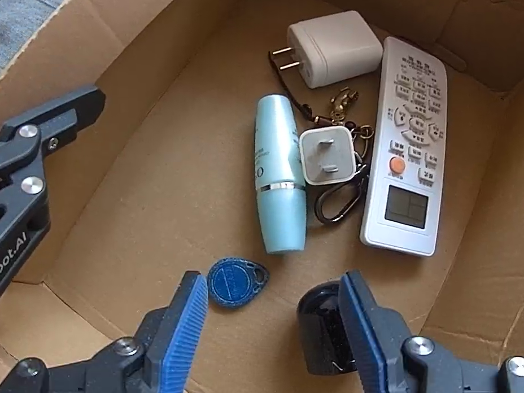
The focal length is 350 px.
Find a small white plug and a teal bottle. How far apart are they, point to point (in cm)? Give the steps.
Small white plug: at (330, 156), depth: about 17.0 cm
Teal bottle: at (279, 174), depth: about 17.4 cm
Offset across the image: about 2.7 cm
Depth offset = 17.4 - 17.0 = 0.4 cm
Distance = sqrt(offset across the image^2 + depth offset^2) = sqrt(2.7^2 + 0.4^2) = 2.7 cm
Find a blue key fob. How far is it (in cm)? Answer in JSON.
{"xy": [235, 283], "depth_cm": 18.0}
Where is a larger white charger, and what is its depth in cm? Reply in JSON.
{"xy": [335, 48], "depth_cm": 19.2}
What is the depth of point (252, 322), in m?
0.18
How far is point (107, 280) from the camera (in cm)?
18.4
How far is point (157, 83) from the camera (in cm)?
19.9
